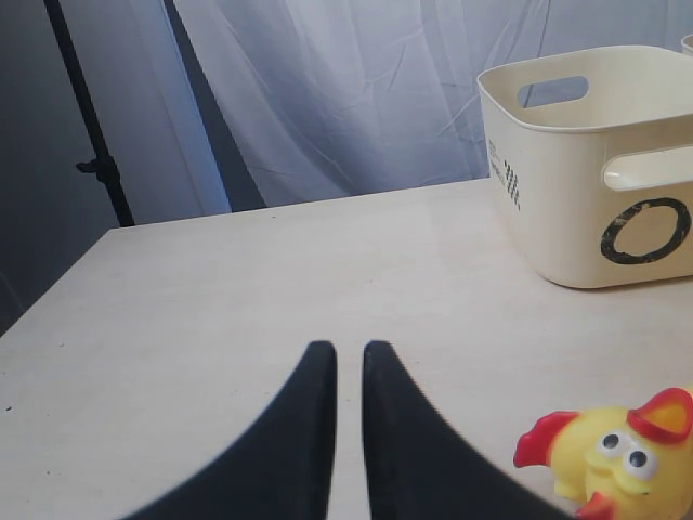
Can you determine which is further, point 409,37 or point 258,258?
point 409,37

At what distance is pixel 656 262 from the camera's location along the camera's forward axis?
1.372ft

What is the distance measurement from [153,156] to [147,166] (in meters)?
0.025

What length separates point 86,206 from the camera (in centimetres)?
100.3

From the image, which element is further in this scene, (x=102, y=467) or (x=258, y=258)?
(x=258, y=258)

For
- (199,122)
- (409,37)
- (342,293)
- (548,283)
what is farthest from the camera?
(199,122)

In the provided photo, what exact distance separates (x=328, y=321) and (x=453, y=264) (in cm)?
13.5

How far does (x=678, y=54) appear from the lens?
498 millimetres

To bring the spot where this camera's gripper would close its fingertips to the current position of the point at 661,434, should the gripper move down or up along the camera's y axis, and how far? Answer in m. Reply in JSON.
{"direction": "down", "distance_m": 0.052}

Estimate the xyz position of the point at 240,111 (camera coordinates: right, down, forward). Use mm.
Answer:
(-179, -215, 922)

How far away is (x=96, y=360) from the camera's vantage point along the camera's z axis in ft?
1.585

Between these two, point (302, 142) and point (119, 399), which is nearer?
point (119, 399)

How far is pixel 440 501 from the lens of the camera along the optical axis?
6.2 centimetres

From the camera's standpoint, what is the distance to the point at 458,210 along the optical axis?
0.613 meters

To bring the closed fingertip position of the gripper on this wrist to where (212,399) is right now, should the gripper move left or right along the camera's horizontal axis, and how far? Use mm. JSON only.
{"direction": "left", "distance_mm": 103}

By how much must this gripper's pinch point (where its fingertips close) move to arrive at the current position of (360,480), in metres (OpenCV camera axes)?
(0.007, 0.116, 0.205)

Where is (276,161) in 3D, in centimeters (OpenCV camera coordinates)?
(-12.3, -13.3, 96.1)

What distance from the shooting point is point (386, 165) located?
2.909 ft

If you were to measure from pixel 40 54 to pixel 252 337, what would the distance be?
27.68 inches

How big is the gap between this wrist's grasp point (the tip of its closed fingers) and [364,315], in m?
0.351

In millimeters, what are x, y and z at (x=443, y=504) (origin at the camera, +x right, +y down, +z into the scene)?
(11, 31, 61)

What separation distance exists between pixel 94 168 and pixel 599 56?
702 mm

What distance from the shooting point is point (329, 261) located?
0.563 meters

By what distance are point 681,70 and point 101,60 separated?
0.884 meters

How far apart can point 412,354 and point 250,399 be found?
12.7cm

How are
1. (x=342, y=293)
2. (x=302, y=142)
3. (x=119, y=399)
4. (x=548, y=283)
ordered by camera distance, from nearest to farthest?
(x=119, y=399)
(x=548, y=283)
(x=342, y=293)
(x=302, y=142)

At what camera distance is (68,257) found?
3.528 feet
